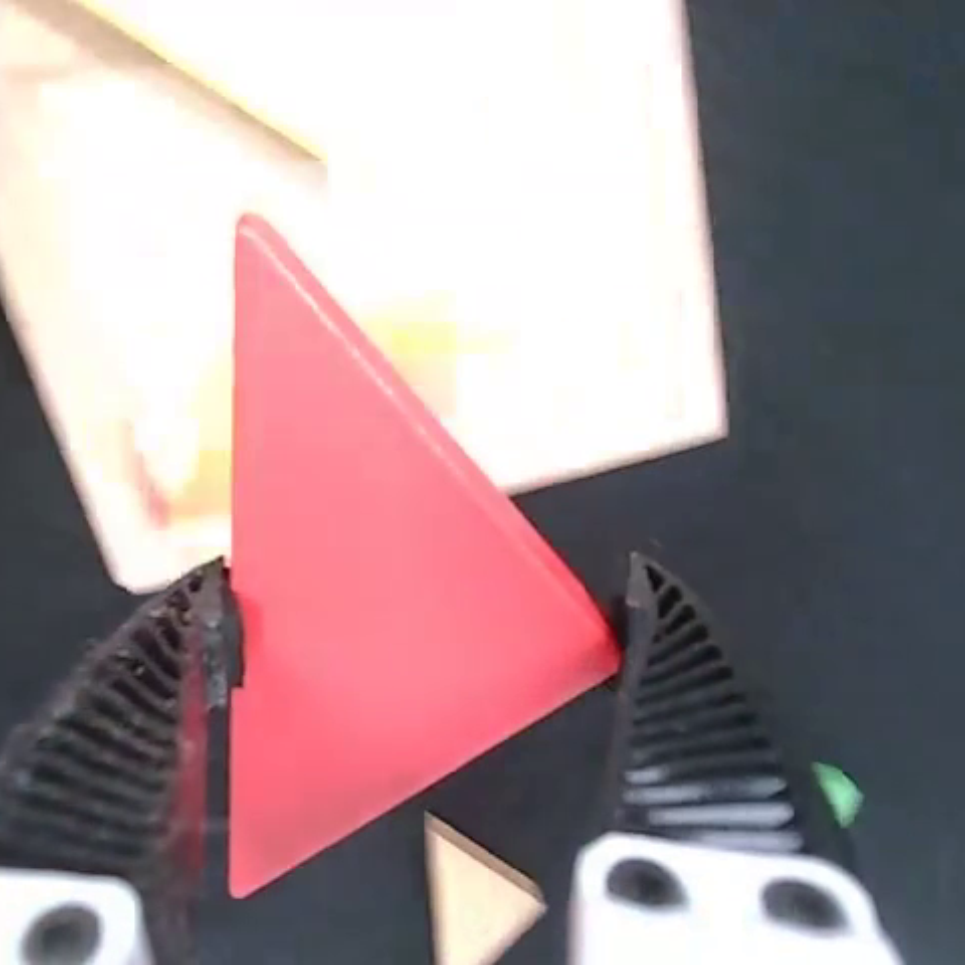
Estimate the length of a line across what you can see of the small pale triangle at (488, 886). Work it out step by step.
Actual size ≈ 2.5 cm
Edge pixels: (429, 891), (536, 883)
Apparent size = √((536 − 429)² + (891 − 883)²) = 107 px
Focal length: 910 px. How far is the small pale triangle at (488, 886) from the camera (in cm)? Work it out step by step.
Depth = focal length × actual size ÷ apparent size = 910 × 2.5 ÷ 107 = 21.3 cm
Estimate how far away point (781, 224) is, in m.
0.175
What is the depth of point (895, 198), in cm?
17.6
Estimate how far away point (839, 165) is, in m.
0.173
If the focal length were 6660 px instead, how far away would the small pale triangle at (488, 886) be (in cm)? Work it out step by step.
Depth = focal length × actual size ÷ apparent size = 6660 × 2.5 ÷ 107 = 155.6 cm
